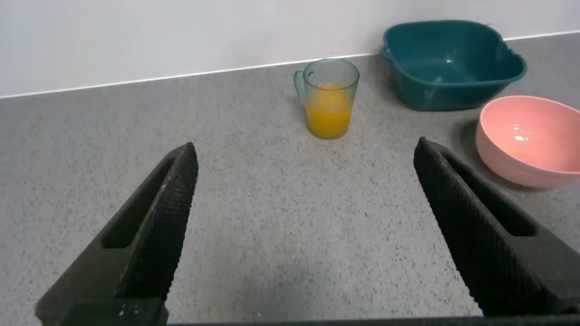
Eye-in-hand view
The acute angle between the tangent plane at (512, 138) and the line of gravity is 53°.
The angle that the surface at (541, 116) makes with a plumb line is 31°.
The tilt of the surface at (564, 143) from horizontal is 58°.
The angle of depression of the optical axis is 50°.
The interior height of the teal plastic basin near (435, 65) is 8 centimeters.
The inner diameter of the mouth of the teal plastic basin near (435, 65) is 21 centimeters.
